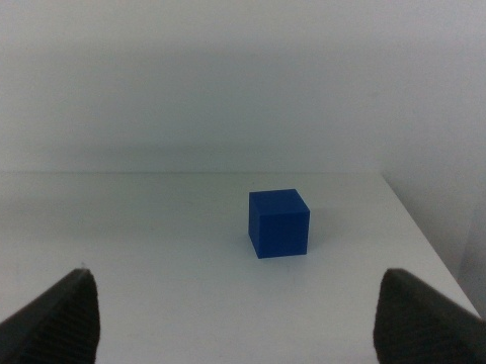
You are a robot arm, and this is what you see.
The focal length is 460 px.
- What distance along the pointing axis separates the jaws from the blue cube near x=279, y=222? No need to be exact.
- 301 millimetres
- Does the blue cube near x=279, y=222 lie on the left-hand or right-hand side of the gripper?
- right
